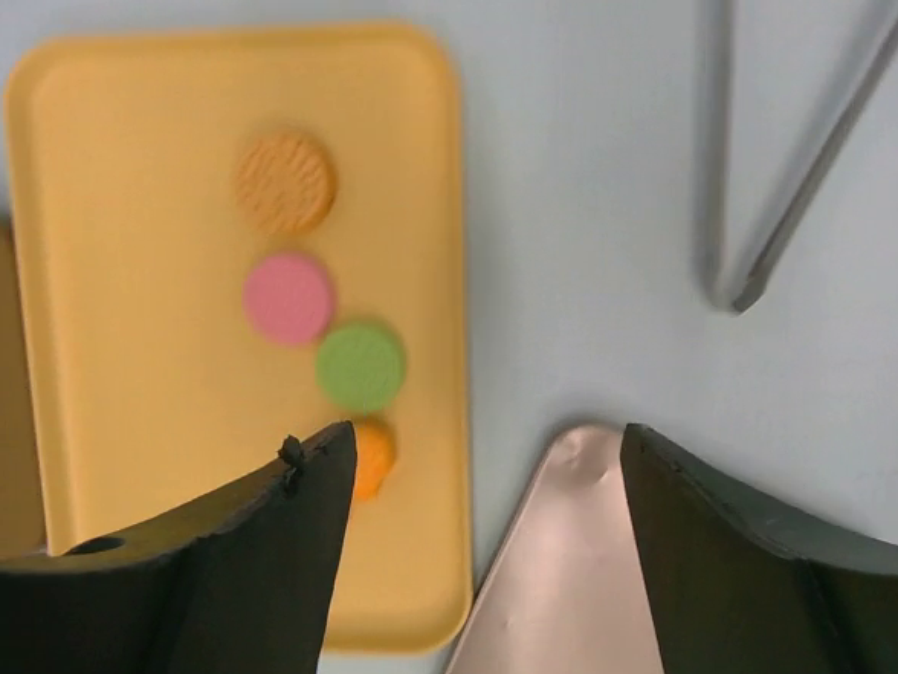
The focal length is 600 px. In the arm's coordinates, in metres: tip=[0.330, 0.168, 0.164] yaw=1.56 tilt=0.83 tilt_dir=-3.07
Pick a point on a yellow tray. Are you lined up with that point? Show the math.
Yellow tray: at (165, 398)
Where the gripper would land, going straight down: (516, 387)
Offset right in the image ≈ -0.182 m
Offset up in the image ≈ -0.006 m
Image right, in the arm's axes = (cos(yaw), sin(yaw)) = (cos(1.56), sin(1.56)) = (0.011, 1.000)
Image up, in the arm's axes = (-sin(yaw), cos(yaw)) = (-1.000, 0.011)
Move = offset right × image right + offset up × image up = -0.182 × (0.011, 1.000) + (-0.006) × (-1.000, 0.011) = (0.004, -0.182) m
Target = tip + move = (0.330, 0.168) + (0.004, -0.182) = (0.334, -0.014) m
Distance to move = √(0.004² + (-0.182)²) = 0.182 m
Lined up (within 0.02 m)? 0.182 ≥ 0.02, so no
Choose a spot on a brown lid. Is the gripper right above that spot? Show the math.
Brown lid: at (19, 482)
Where the gripper would land, going straight down: (516, 387)
Offset right in the image ≈ -0.244 m
Offset up in the image ≈ -0.046 m
Image right, in the arm's axes = (cos(yaw), sin(yaw)) = (cos(1.56), sin(1.56)) = (0.011, 1.000)
Image up, in the arm's axes = (-sin(yaw), cos(yaw)) = (-1.000, 0.011)
Move = offset right × image right + offset up × image up = -0.244 × (0.011, 1.000) + (-0.046) × (-1.000, 0.011) = (0.043, -0.245) m
Target = tip + move = (0.330, 0.168) + (0.043, -0.245) = (0.373, -0.077) m
Distance to move = √(0.043² + (-0.245)²) = 0.249 m
Lined up (within 0.02 m)? 0.249 ≥ 0.02, so no
